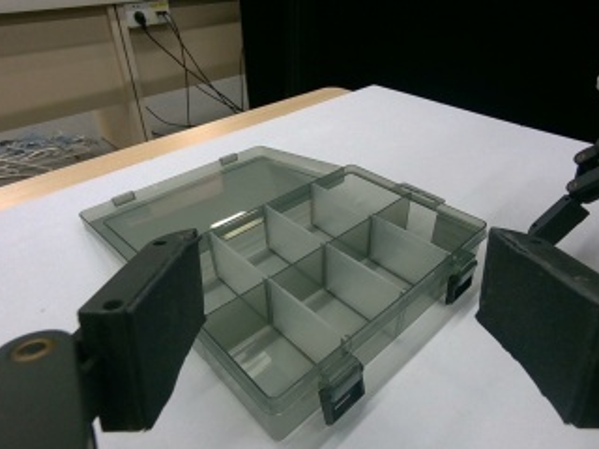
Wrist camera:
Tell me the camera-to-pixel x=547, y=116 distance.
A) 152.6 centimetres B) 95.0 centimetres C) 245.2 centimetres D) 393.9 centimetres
B)
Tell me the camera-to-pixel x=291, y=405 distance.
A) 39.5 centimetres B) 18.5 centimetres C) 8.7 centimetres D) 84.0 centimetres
B)
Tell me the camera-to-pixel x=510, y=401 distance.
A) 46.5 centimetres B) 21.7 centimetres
B)
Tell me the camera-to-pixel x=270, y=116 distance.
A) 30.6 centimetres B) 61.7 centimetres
B)
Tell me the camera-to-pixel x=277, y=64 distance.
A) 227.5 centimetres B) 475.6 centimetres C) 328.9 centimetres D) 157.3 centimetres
D)
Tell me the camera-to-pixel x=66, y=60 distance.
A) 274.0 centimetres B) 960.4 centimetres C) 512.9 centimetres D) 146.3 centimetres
D)
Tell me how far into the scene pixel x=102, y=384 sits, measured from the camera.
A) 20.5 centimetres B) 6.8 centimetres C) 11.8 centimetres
B)
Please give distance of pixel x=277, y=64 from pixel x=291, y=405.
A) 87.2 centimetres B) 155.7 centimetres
B)
